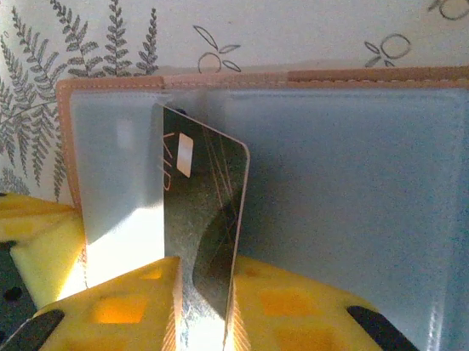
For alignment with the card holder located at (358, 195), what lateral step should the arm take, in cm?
right: 4.1
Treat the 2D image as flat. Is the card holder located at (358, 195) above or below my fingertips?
above
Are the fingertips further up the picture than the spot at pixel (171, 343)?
yes
